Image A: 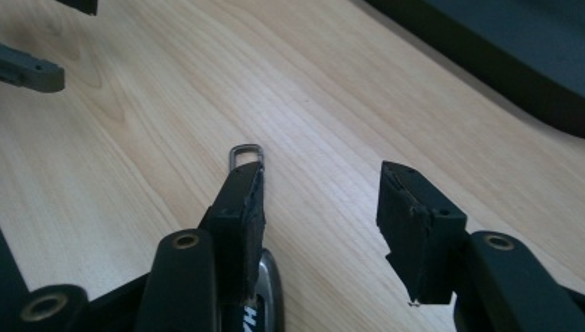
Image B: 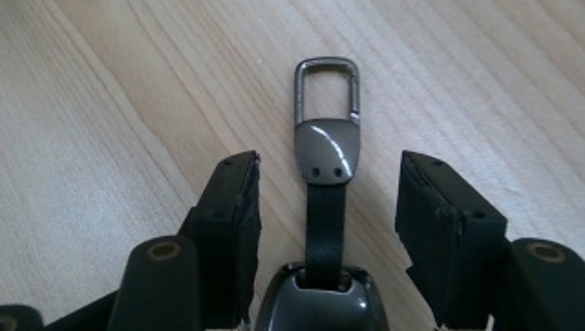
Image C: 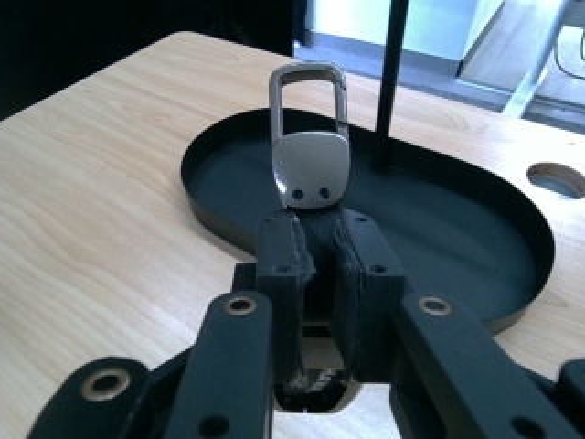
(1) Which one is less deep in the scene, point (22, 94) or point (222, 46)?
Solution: point (222, 46)
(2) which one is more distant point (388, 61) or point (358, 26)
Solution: point (358, 26)
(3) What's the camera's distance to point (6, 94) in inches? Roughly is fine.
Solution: 40 inches
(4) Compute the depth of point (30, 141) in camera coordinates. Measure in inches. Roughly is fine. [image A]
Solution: 9 inches
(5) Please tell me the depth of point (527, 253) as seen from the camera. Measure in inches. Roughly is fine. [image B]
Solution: 3 inches
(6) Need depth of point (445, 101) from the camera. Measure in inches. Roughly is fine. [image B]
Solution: 5 inches
